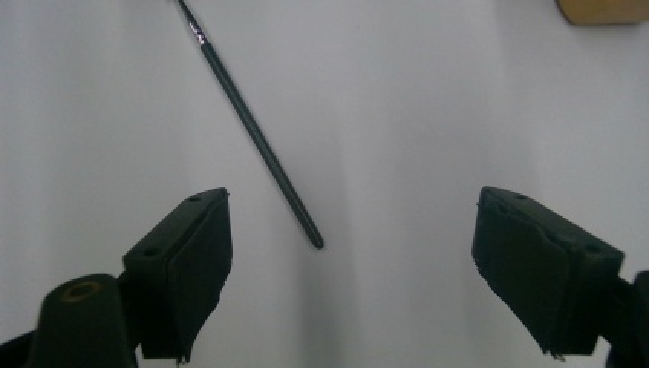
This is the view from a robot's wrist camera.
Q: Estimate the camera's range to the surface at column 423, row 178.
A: That's 170 millimetres.
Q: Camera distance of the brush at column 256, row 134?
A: Depth: 162 millimetres.
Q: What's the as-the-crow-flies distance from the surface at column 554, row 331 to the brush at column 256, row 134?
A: Straight line: 136 millimetres.
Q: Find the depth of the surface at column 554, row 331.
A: Around 66 millimetres.
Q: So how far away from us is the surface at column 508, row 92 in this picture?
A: It's roughly 177 millimetres from the lens.
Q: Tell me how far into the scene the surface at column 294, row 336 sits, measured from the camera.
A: About 160 millimetres from the camera.
